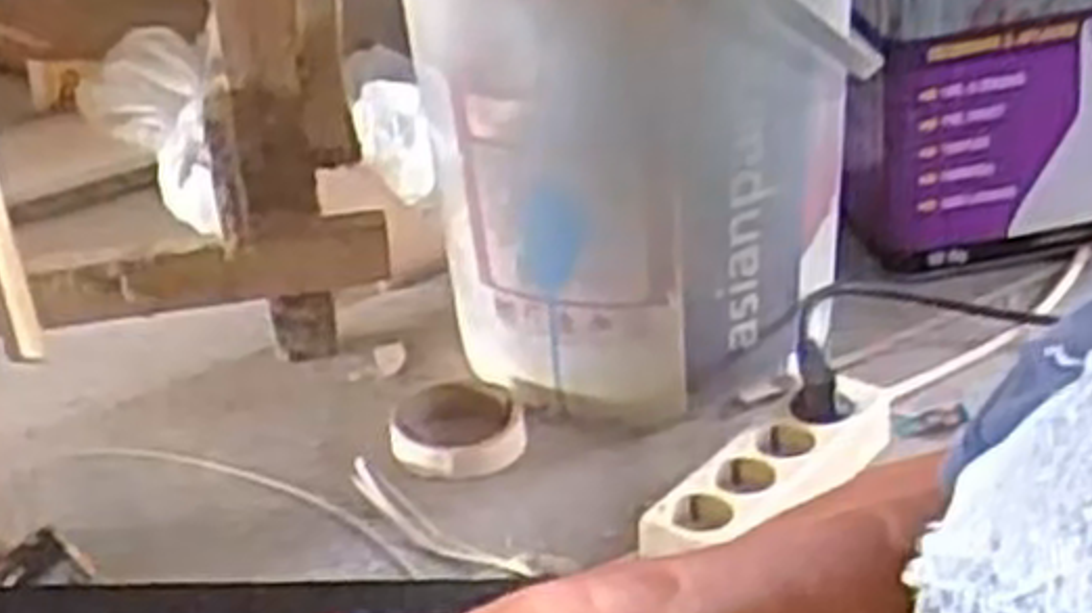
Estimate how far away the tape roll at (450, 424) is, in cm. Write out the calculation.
Edge pixels: (389, 429), (527, 429)
True size ~ 9.5 cm
Size in pixels = 527 - 389 = 138 px
Focal length ~ 1600 px
Depth = focal length * true size / size in pixels = 1600 * 9.5 / 138 = 110.1 cm
